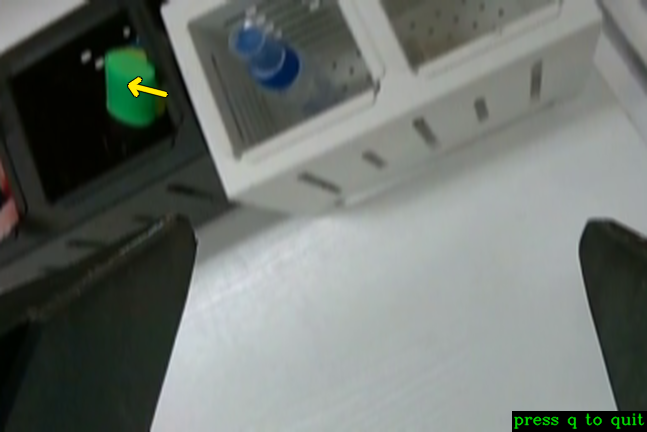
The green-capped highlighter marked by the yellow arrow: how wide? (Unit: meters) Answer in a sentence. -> The real width of the green-capped highlighter marked by the yellow arrow is roughly 0.026 meters.
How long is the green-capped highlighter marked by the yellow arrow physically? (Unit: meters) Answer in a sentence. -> Along its longest axis, the green-capped highlighter marked by the yellow arrow measures 0.040 meters.
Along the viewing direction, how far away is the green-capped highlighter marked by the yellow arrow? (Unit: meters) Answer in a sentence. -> Looking through the camera, the green-capped highlighter marked by the yellow arrow is about 0.313 meters away.
